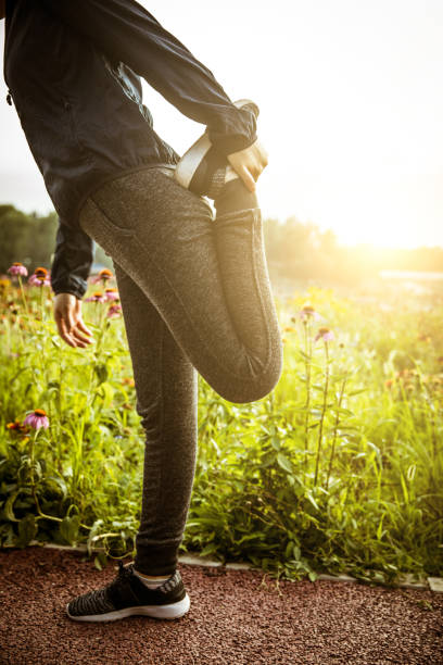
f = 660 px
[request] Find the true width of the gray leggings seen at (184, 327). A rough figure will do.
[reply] 0.3 m.
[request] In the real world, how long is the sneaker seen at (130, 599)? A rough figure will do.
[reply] 0.3 m.
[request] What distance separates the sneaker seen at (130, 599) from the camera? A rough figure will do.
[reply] 1.5 m.
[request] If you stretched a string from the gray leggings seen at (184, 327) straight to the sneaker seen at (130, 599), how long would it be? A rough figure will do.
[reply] 0.7 m.
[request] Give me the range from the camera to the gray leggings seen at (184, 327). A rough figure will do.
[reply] 1.3 m.
